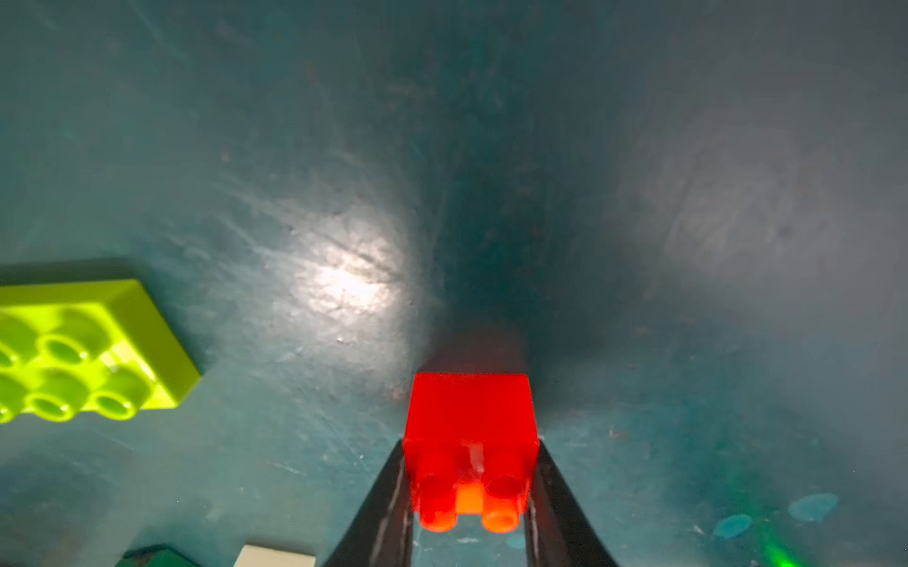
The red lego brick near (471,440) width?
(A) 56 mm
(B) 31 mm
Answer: (B)
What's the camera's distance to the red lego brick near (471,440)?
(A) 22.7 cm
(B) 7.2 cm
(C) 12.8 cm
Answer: (B)
